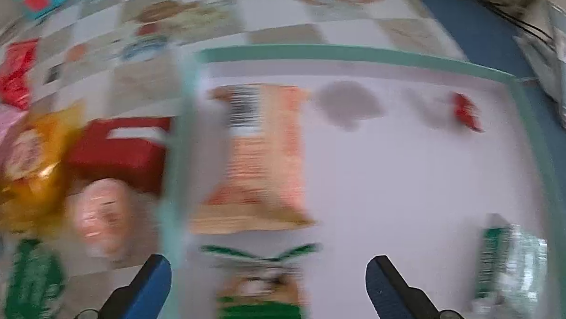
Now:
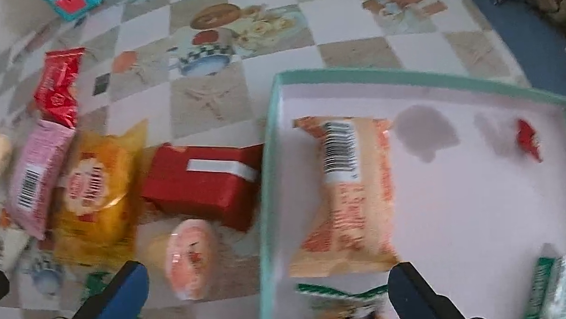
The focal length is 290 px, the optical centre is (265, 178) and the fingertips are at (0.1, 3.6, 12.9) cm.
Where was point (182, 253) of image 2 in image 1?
[97, 210]
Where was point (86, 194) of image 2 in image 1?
[24, 161]
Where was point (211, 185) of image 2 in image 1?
[126, 148]
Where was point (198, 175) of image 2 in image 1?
[118, 140]
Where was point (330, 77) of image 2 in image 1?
[247, 53]
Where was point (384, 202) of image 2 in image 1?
[288, 157]
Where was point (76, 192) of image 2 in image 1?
[15, 160]
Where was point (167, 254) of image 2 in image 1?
[83, 212]
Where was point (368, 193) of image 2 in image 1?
[268, 147]
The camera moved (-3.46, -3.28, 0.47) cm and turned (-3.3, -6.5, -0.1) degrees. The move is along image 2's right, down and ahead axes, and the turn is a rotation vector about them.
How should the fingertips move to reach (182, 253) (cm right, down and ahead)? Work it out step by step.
In image 1: (97, 210)
Lens distortion: noticeable, but triangulation still works here
With the camera's turn undone = (97, 210) rotated by (3.3, 6.5, 0.1) degrees = (139, 192)
Shift in y = 192 - 253 = -61 px
Pixels from centre = 192 - 178 = 14 px
Depth = (focal length * move down - pixels from centre * move ahead) / shift = (290 * (-3.28) - 14 * 0.47) / (-61) = (-951.2 - 6.58) / (-61) = -957.78 / (-61) = 15.7 cm
Right of the camera: about -4.8 cm
Down from the camera: about 4.3 cm
Offset = (right, down, depth) - fingertips = (-4.8, 4.3, 15.7) - (0.1, 3.6, 12.9) = (-4.9, 0.7, 2.8) cm
If I closed now, would that point be between the fingertips? no
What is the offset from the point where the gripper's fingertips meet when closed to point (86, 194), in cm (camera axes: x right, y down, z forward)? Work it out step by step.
In image 1: (24, 161)
Lens distortion: too large to triangulate
Estimated depth: about 16.5 cm
Right of the camera: about -11.9 cm
Down from the camera: about 1.1 cm
Offset = (right, down, depth) - fingertips = (-11.9, 1.1, 16.5) - (0.1, 3.6, 12.9) = (-12.0, -2.5, 3.6) cm
If I closed now, would that point be between the fingertips? no
